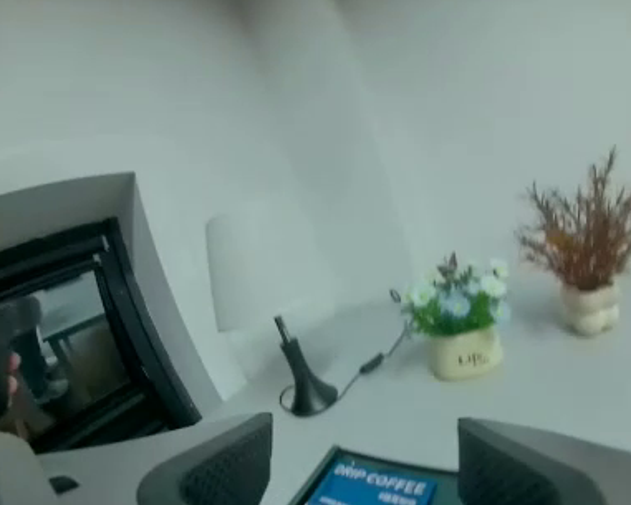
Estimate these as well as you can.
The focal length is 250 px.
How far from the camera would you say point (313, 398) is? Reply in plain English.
Approximately 402 mm.
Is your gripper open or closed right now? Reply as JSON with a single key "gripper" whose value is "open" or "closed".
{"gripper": "open"}
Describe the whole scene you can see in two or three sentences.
I'm looking at a white tabletop against pale walls, with my two dark gripper fingers at the bottom of the view and a blue packet in a dark tray between them. Further back are a lamp with a white shade and a dark base, a cream pot of blue and white flowers with green leaves, and a pale vase of reddish-brown dried stems. On the left is a black-framed opening or panel with a glassy surface, and part of a hand shows at the edge.
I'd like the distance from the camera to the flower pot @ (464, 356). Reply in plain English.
307 mm.
